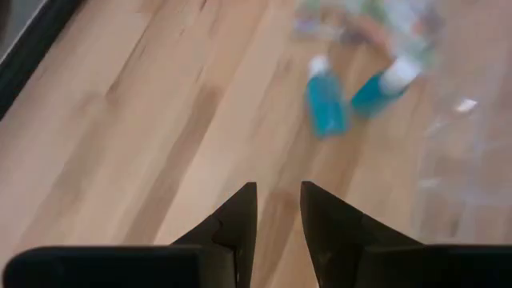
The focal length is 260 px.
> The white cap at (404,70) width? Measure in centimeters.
About 2.2 cm
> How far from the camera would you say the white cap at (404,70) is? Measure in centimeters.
About 22.6 cm
